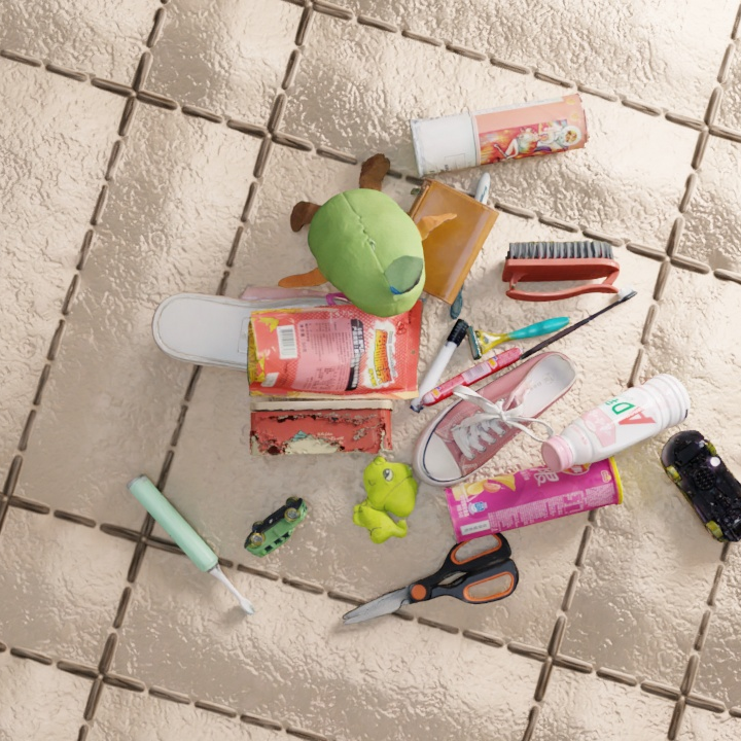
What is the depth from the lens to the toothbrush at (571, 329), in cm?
118.0
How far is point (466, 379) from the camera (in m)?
1.170
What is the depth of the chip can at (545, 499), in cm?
116.1
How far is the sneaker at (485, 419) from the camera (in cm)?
115.3
